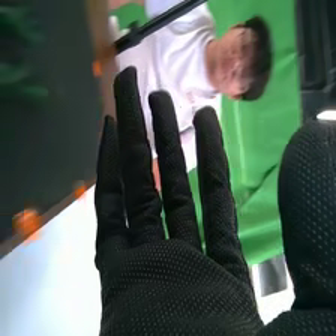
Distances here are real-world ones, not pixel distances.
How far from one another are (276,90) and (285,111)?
0.377ft

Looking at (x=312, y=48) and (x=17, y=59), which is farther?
(x=312, y=48)

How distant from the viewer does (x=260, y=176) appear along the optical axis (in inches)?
51.56

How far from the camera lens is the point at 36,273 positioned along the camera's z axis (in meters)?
0.172

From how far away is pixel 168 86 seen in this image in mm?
772

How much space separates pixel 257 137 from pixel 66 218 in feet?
4.437

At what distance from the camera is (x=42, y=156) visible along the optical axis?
0.198m

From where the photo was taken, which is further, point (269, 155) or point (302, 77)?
point (302, 77)

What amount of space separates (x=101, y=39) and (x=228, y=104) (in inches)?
43.50

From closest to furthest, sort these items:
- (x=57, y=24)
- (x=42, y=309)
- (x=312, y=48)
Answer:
(x=42, y=309) → (x=57, y=24) → (x=312, y=48)

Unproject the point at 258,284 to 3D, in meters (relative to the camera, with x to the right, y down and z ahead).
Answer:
(1.618, 1.201, 3.057)

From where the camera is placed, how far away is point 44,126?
0.672ft

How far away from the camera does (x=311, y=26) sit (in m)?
1.950

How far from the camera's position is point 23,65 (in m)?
0.188

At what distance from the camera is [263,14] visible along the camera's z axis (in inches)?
47.28

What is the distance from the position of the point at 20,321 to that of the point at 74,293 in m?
0.065

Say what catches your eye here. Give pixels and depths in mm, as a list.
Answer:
- dark mat (45, 150): 203 mm

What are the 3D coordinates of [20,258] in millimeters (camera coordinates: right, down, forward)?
(-141, 49, 159)
